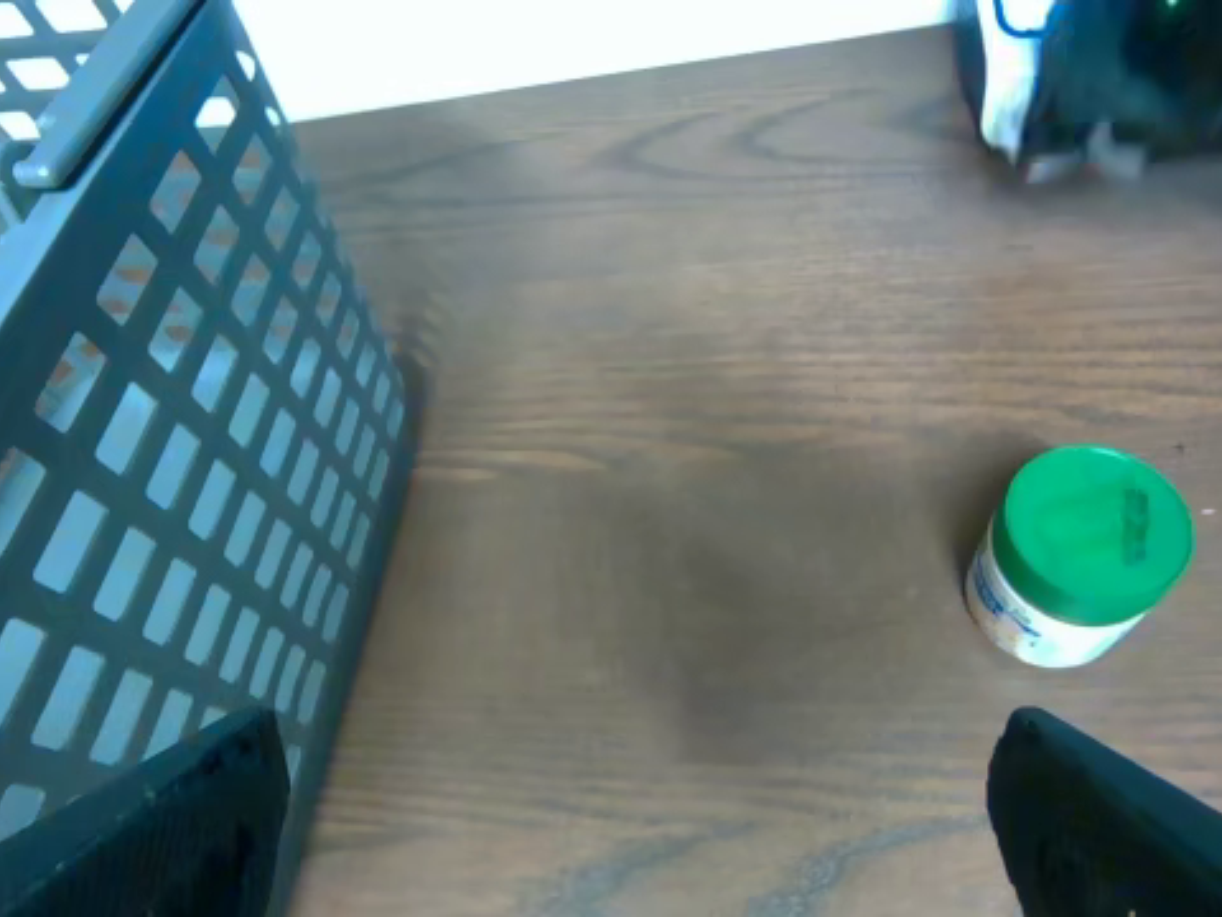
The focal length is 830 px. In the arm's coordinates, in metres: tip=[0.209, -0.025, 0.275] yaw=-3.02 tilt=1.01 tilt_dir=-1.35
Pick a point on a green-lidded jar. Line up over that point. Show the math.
Green-lidded jar: at (1080, 561)
Spot straight below the gripper: (729, 904)
Error right in the picture ≈ 0.136 m
Error up in the picture ≈ 0.103 m
Picture right, in the arm's axes = (cos(yaw), sin(yaw)) = (cos(-3.02), sin(-3.02)) = (-0.993, -0.121)
Picture up, in the arm's axes = (-sin(yaw), cos(yaw)) = (0.121, -0.993)
Move = error right * picture right + error up * picture up = 0.136 * (-0.993, -0.121) + 0.103 * (0.121, -0.993) = (-0.123, -0.119) m
Goal = tip + move = (0.209, -0.025) + (-0.123, -0.119) = (0.086, -0.144) m
Length of the move = sqrt((-0.123)^2 + (-0.119)^2) = 0.171 m
Lined up before moving (within 0.02 m)? 0.171 >= 0.02, so no
